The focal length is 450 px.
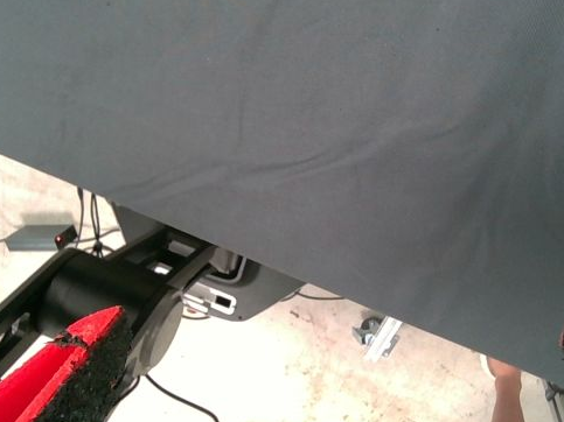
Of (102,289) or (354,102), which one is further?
(102,289)

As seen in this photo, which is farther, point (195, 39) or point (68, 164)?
point (68, 164)

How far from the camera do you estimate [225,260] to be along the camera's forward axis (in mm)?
1029

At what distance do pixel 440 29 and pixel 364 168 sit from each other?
0.089m

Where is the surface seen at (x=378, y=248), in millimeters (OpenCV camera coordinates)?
(65, 25, 296)

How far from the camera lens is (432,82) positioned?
0.793ft

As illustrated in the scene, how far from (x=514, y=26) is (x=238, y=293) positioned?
0.989m

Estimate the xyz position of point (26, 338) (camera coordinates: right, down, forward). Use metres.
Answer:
(-0.324, 0.162, 0.587)

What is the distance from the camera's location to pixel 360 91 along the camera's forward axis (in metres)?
0.255

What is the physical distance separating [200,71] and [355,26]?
96mm

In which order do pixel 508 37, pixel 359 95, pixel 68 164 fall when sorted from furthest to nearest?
1. pixel 68 164
2. pixel 359 95
3. pixel 508 37

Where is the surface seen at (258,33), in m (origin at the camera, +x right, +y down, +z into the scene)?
(-0.013, -0.101, 0.253)

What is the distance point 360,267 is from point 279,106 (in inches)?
4.75

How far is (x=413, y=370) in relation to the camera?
1611 millimetres

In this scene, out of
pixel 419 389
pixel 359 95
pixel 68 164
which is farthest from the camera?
pixel 419 389

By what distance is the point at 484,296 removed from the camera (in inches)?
11.49

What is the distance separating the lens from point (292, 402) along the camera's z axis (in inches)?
71.78

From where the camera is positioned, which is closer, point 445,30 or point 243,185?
point 445,30

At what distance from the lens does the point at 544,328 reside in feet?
0.953

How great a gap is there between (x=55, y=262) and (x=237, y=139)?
0.446 m

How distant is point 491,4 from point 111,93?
0.752 feet

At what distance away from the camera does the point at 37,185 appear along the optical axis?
166.6 cm

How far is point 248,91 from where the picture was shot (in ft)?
0.888
